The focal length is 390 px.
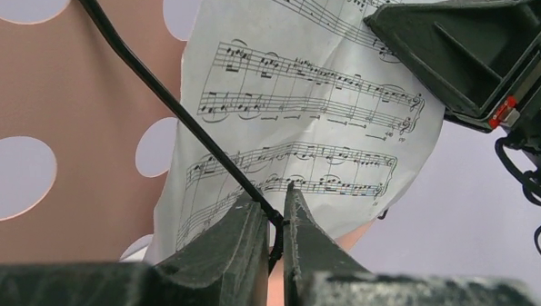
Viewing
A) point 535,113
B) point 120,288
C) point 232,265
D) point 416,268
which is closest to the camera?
point 120,288

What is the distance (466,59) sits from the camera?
0.206 meters

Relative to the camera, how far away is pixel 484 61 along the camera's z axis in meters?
0.206

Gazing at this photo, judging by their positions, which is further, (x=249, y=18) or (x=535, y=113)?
(x=535, y=113)

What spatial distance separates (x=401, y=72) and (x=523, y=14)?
69 millimetres

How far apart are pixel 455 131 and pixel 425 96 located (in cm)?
50.5

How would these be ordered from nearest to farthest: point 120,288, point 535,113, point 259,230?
1. point 120,288
2. point 259,230
3. point 535,113

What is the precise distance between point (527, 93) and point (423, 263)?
601 mm

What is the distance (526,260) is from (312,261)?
2.443 ft

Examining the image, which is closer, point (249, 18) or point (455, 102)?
point (249, 18)

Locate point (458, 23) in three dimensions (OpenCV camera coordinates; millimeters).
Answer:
(99, -69, 202)

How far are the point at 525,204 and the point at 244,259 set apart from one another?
2.358 ft

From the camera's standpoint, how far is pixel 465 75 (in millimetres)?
207

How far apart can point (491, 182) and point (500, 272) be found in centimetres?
16.4

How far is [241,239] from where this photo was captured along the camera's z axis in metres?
0.092

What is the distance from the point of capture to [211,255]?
83 millimetres

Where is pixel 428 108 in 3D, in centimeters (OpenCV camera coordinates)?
(9.7, -2.7, 23.6)

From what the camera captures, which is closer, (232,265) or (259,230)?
(232,265)

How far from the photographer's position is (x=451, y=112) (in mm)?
237

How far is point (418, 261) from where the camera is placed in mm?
739

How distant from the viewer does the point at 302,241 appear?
9.0cm

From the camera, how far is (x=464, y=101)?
20.8 centimetres

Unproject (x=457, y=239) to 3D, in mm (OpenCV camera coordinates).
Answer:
(344, 158, 703)
